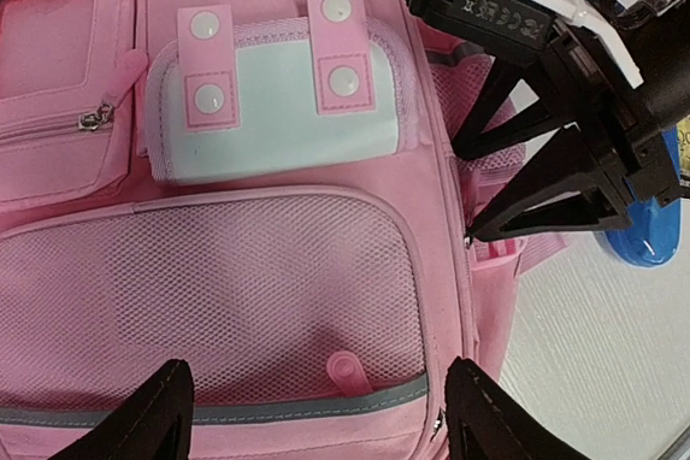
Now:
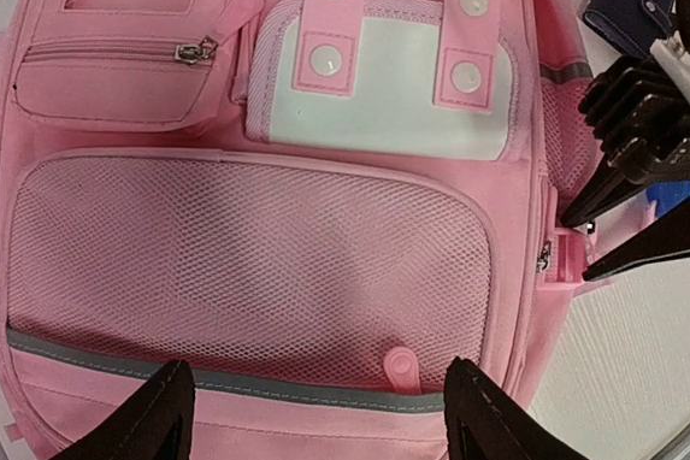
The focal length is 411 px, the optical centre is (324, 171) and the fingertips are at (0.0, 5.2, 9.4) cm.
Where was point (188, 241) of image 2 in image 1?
[121, 294]
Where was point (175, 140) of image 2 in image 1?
[95, 202]
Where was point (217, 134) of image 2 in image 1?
[133, 188]
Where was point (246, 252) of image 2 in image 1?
[174, 290]
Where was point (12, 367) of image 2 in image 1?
out of view
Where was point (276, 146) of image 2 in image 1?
[183, 187]
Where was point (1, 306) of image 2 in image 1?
out of view
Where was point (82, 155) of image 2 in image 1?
[18, 233]
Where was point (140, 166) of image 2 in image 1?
[66, 232]
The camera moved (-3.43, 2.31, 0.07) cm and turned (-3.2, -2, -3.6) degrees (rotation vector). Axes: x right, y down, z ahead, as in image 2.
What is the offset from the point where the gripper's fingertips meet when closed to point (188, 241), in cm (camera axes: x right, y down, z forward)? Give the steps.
In image 1: (121, 294)
Lens distortion: too large to triangulate
Depth: about 15.4 cm
Right of the camera: about -5.4 cm
Down from the camera: about 2.7 cm
From the fingertips = (right, down, depth) - fingertips = (-5.4, 2.7, 15.4) - (0.0, 5.2, 9.4) = (-5.4, -2.5, 6.0) cm
Between the fingers? no
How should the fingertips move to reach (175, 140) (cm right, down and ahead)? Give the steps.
In image 1: (95, 202)
Lens distortion: too large to triangulate
Depth: about 16.5 cm
Right of the camera: about -6.3 cm
Down from the camera: about -1.3 cm
From the fingertips = (right, down, depth) - fingertips = (-6.3, -1.3, 16.5) - (0.0, 5.2, 9.4) = (-6.3, -6.5, 7.1) cm
Between the fingers? no
